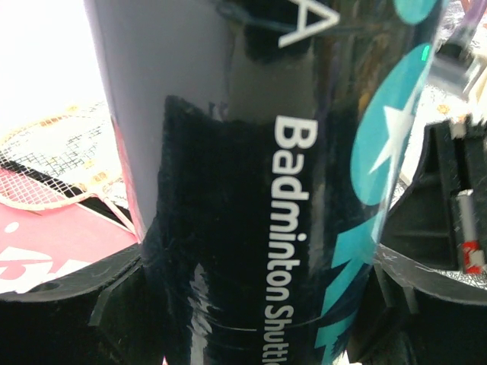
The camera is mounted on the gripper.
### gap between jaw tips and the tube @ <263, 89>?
4.1 inches

